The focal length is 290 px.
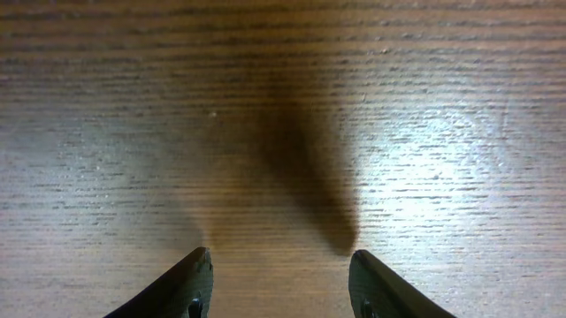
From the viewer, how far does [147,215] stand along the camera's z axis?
0.097 meters

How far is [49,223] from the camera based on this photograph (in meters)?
0.101

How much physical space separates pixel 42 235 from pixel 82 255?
0.016 meters

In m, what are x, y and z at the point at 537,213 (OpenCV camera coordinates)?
(0.082, 0.018, 0.091)

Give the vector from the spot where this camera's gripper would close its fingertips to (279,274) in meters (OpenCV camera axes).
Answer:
(0.000, 0.011, 0.018)

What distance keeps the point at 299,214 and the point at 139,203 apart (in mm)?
53

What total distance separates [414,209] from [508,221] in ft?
0.106

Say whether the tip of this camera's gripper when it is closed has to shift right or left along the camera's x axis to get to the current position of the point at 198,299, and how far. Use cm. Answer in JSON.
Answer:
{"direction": "left", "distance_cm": 2.3}

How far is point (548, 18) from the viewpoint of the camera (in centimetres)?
6.1

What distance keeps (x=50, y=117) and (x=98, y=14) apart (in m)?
0.034

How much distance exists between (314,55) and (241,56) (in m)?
0.017

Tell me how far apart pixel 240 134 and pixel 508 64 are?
67 millimetres

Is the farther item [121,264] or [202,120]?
[121,264]

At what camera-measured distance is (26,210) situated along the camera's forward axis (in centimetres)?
9.8

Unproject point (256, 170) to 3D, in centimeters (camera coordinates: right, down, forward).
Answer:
(-0.7, 0.4, 8.5)

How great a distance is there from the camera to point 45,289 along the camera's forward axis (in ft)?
0.408

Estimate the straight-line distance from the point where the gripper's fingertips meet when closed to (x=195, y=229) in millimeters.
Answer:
31

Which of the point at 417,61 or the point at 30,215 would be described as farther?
the point at 30,215

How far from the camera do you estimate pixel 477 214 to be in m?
0.092

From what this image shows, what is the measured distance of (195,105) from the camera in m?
0.074

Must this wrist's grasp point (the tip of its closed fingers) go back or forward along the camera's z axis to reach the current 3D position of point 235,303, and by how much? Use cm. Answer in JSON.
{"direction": "forward", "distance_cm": 3.1}

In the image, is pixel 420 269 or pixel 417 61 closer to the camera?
pixel 417 61

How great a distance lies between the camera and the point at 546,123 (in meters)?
0.074

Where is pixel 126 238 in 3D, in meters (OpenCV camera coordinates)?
(-0.056, 0.030, 0.104)

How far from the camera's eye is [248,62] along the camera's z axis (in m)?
0.068
